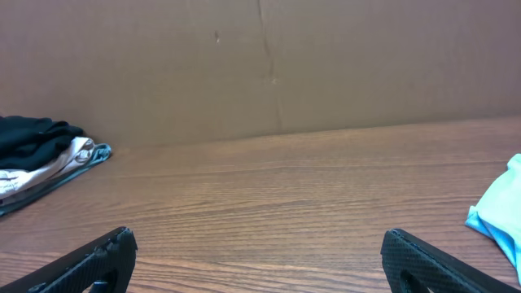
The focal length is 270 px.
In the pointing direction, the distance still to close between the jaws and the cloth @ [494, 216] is 162 millimetres.
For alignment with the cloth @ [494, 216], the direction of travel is right.
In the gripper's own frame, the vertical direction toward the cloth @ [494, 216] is down.
